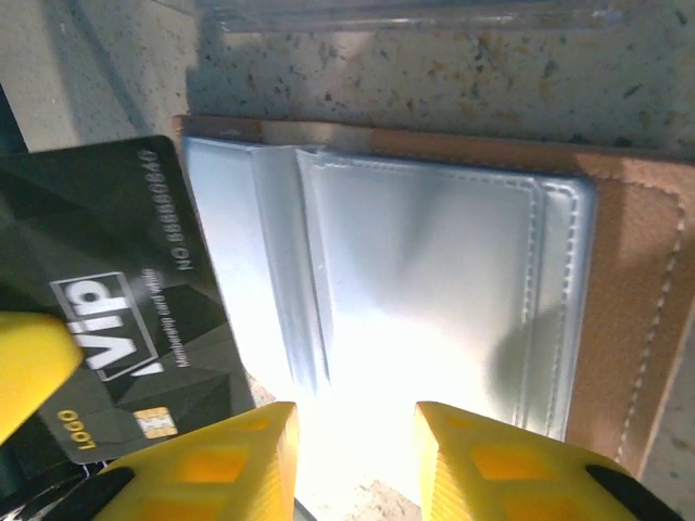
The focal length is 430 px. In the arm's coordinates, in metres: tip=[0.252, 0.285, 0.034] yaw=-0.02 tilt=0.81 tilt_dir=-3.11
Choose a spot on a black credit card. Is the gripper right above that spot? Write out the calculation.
Black credit card: pixel (119, 315)
Where the gripper would land: (404, 384)
Gap right in the picture ~ -0.051 m
Gap up in the picture ~ 0.017 m
Picture right, in the arm's axes = (cos(yaw), sin(yaw)) = (cos(-0.02), sin(-0.02)) = (1.000, -0.020)
Picture up, in the arm's axes = (-sin(yaw), cos(yaw)) = (0.020, 1.000)
Move = gap right * picture right + gap up * picture up = -0.051 * (1.000, -0.020) + 0.017 * (0.020, 1.000) = (-0.051, 0.018) m
Goal = tip + move = (0.252, 0.285) + (-0.051, 0.018) = (0.201, 0.303) m
Length of the move = sqrt((-0.051)**2 + 0.018**2) = 0.054 m
Lined up (within 0.02 m)? 0.054 >= 0.02, so no
